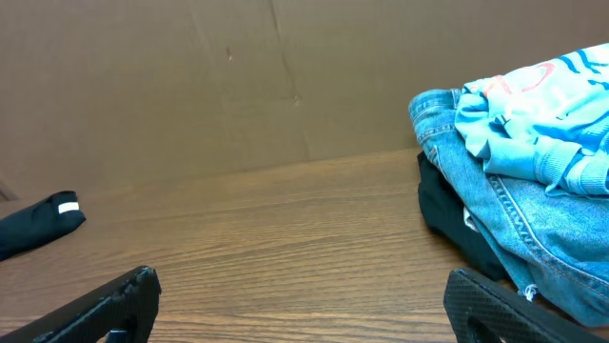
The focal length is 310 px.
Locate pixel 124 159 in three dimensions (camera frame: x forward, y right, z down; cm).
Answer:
(71.1, -41.2, -2.4)

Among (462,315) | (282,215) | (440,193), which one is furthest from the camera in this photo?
(282,215)

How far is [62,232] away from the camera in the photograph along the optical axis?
1.898ft

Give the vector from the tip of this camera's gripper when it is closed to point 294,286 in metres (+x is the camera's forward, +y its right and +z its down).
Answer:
(0.248, -0.008, 0.094)

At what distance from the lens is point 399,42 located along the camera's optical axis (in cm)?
51.7

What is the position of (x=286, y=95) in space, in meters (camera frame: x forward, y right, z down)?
(0.586, -0.028, -0.141)

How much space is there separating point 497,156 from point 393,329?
0.186 meters

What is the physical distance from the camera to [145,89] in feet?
2.027

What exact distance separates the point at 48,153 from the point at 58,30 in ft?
1.022

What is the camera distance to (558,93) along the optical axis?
302 mm

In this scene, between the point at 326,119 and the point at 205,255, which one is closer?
the point at 205,255

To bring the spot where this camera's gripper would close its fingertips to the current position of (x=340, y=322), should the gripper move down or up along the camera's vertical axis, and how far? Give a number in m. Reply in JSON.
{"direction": "down", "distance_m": 0.108}

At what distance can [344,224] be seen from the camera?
0.424 metres

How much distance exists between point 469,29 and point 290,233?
432 mm

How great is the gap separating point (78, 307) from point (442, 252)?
344 millimetres

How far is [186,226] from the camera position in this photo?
51.2cm

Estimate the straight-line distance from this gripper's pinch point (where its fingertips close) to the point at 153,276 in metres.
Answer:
0.046

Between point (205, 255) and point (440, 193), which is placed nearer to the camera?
point (440, 193)

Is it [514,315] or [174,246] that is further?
[174,246]

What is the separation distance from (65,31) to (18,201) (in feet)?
1.710

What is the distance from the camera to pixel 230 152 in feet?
2.178

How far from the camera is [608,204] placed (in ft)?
0.733

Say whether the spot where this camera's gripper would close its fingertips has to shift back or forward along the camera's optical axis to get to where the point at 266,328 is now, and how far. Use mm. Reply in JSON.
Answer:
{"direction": "forward", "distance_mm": 207}

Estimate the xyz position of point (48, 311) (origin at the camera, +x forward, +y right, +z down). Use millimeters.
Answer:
(396, -329, 183)

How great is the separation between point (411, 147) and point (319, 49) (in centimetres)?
25.4

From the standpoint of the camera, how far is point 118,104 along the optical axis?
64.3 cm

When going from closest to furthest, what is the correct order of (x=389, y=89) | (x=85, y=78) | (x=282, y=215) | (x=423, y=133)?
(x=423, y=133) < (x=282, y=215) < (x=389, y=89) < (x=85, y=78)
